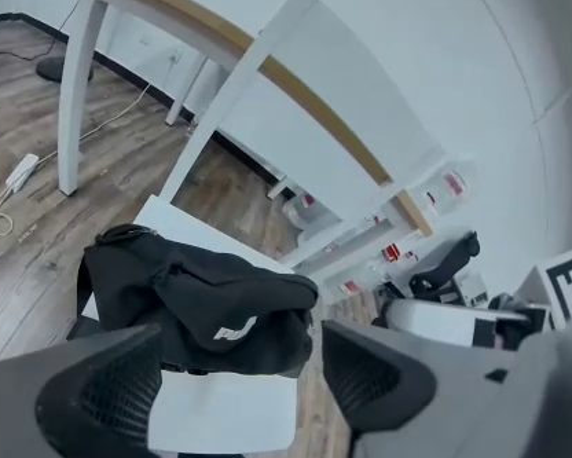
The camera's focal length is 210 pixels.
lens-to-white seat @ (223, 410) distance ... 0.260 m
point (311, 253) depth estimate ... 0.514 m
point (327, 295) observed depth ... 1.403 m
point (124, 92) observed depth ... 1.042 m
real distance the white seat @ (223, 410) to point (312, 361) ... 1.005 m
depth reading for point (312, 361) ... 1.110 m
